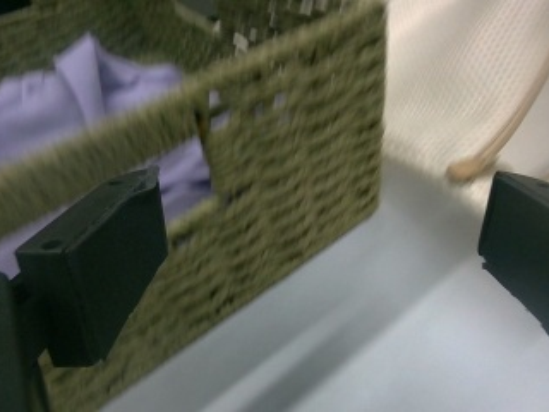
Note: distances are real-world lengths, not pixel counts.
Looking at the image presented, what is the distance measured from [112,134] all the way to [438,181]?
192 millimetres

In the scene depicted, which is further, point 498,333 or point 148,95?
point 148,95

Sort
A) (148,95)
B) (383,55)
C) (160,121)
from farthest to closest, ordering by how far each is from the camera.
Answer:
(148,95) → (383,55) → (160,121)

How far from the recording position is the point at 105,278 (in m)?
0.072

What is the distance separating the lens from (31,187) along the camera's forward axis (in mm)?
107

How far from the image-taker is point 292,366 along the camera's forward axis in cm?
16.5

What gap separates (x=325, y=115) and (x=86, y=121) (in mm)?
138

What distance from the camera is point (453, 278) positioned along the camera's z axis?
183 millimetres

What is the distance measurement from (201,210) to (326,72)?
71 millimetres

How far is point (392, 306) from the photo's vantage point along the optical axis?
178 mm

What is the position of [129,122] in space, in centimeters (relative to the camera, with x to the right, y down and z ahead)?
(-4.2, -2.4, 11.1)

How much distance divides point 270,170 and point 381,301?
0.285 feet

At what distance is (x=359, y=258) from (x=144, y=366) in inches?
4.57

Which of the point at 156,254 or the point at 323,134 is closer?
the point at 156,254

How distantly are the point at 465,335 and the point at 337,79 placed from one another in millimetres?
127

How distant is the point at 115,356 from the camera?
0.155 meters

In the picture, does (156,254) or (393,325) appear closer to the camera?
(156,254)

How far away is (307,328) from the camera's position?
17.6 cm

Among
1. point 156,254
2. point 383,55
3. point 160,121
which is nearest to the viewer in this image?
point 156,254

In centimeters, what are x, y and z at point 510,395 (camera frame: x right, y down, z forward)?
(9.6, 7.7, 14.4)

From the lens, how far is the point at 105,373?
0.157m

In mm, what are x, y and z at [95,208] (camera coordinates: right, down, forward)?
(-36, 1, 77)

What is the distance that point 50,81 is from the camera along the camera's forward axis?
22.6 centimetres
